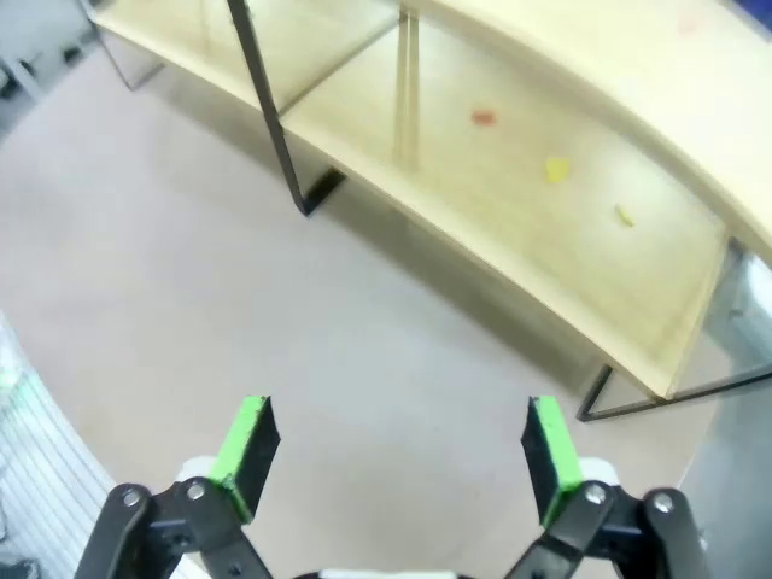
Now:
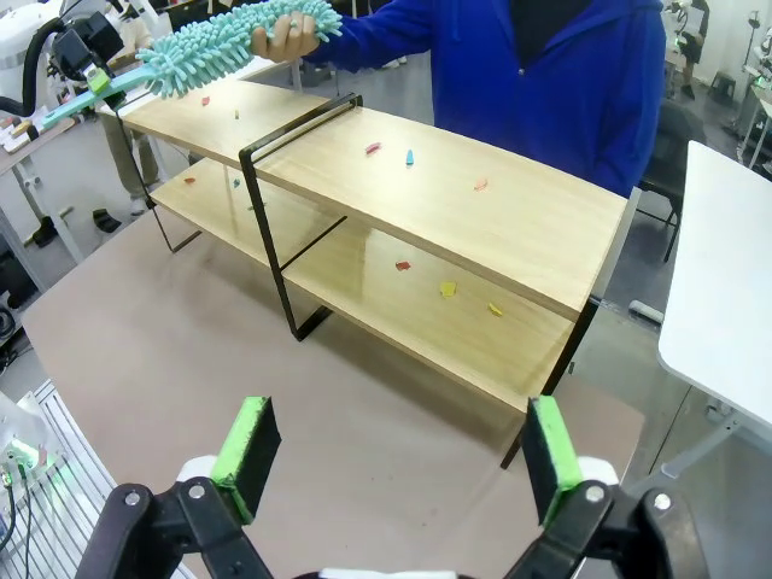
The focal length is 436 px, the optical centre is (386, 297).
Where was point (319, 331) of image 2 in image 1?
[334, 200]
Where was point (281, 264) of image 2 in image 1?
[280, 107]
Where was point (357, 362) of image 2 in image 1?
[391, 249]
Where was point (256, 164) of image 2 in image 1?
out of view
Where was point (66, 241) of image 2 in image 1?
[32, 91]
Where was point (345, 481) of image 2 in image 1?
[375, 432]
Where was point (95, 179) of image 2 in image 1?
[69, 16]
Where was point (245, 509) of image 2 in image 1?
on the gripper
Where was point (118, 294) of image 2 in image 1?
[64, 158]
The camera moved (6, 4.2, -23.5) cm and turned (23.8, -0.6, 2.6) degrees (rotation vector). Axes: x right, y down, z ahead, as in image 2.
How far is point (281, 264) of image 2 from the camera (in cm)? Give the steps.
Match in image 1: (280, 107)
Lens distortion: too large to triangulate
Estimated depth ≈ 64.0 cm
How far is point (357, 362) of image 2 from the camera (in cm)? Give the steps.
Match in image 1: (391, 249)
Lens distortion: small
Without the rotation = (391, 249) rotated by (-23.8, 0.6, -2.6) degrees = (398, 434)
Parallax in y = 434 − 362 = 72 px
Pixels from centre = 434 − 297 = 137 px
Depth = (focal length × move down − pixels from centre × move ahead) / parallax = (436 × 4.2 − 137 × (-23.5)) / 72 = (1831.2 − (-3219.5)) / 72 = 5050.7 / 72 = 70.1 cm
